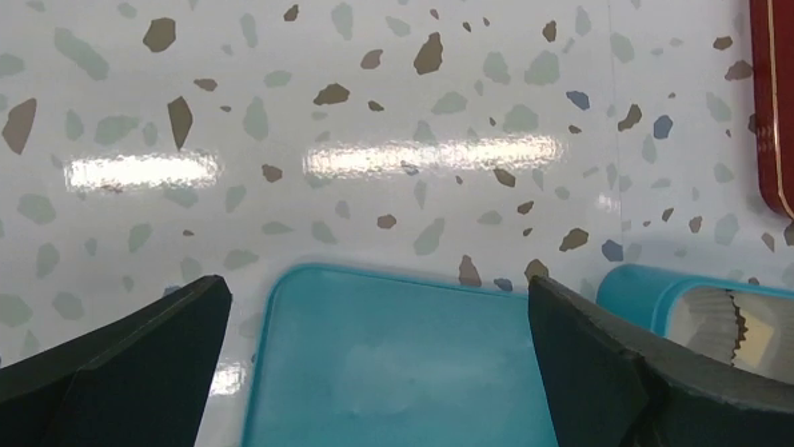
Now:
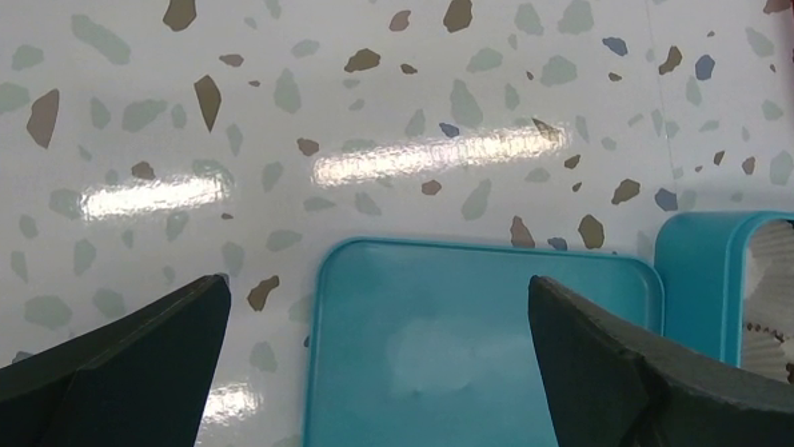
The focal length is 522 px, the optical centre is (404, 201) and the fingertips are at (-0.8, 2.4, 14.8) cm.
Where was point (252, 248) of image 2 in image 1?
[210, 265]
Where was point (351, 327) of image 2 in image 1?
[298, 347]
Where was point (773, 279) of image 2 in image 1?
[705, 335]
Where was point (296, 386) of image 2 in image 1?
[240, 398]
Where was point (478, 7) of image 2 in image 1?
[449, 52]
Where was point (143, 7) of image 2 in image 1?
[125, 26]
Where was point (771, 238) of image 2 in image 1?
[707, 296]
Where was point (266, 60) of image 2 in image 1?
[239, 87]
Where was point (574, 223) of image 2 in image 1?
[521, 266]
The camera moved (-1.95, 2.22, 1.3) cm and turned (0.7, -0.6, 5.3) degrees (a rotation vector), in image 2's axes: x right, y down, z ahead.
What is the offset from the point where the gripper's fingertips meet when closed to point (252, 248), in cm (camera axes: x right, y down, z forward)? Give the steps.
Same point in image 1: (210, 265)
Lens distortion: small
Corrected for the turn = (210, 265) rotated by (-0.7, 0.6, -5.3) degrees = (223, 289)
Parallax in y = 289 − 248 = 41 px
Pixels from centre = 289 − 201 = 88 px
Depth = (focal length × move down − pixels from centre × move ahead) ÷ parallax = (522 × 2.22 − 88 × 1.3) ÷ 41 = (1158.84 − 114.4) ÷ 41 = 1044.44 ÷ 41 = 25.5 cm
Right of the camera = (x − centre x) × depth ÷ focal length = (252 − 404) × 25.5 ÷ 522 = -7.4 cm
Down from the camera = (y − centre y) × depth ÷ focal length = (248 − 201) × 25.5 ÷ 522 = 2.3 cm
From the fingertips = (right, down, depth) − fingertips = (-7.4, 2.3, 25.5) − (-0.8, 2.4, 14.8) = (-6.6, -0.1, 10.7) cm
Between the fingers? no
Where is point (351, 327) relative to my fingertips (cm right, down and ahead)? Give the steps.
Same point in image 1: (298, 347)
Lens distortion: small
Corrected for the turn = (298, 347) rotated by (-0.7, 0.6, -5.3) degrees = (318, 363)
Parallax in y = 363 − 327 = 36 px
Pixels from centre = 363 − 201 = 162 px
Depth = (focal length × move down − pixels from centre × move ahead) ÷ parallax = (522 × 2.22 − 162 × 1.3) ÷ 36 = (1158.84 − 210.6) ÷ 36 = 948.24 ÷ 36 = 26.3 cm
Right of the camera = (x − centre x) × depth ÷ focal length = (351 − 404) × 26.3 ÷ 522 = -2.7 cm
Down from the camera = (y − centre y) × depth ÷ focal length = (327 − 201) × 26.3 ÷ 522 = 6.3 cm
From the fingertips = (right, down, depth) − fingertips = (-2.7, 6.3, 26.3) − (-0.8, 2.4, 14.8) = (-1.9, 3.9, 11.5) cm
Between the fingers? no
